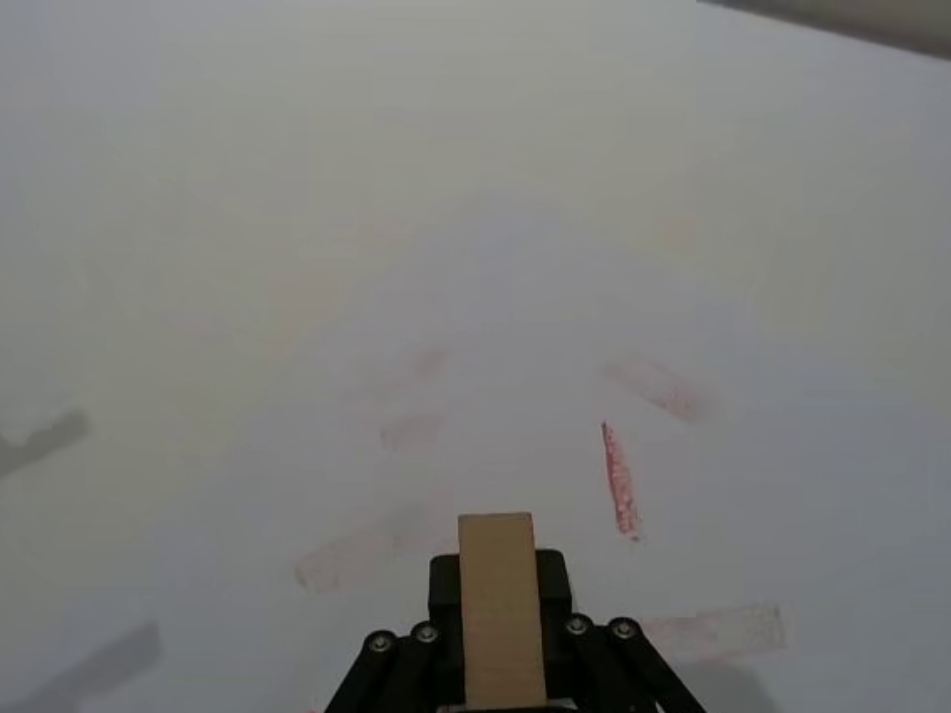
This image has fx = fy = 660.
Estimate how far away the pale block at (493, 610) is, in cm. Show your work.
Real size ≈ 1.7 cm
Edges: (462, 612), (539, 608)
Apparent size = √((539 - 462)² + (612 - 608)²) = 77 px
Distance from the camera = focal length · real size / apparent size = 660 · 1.7 / 77 = 14.6 cm
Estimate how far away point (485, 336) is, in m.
0.231
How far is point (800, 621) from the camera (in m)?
0.177
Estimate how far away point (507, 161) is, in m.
0.270
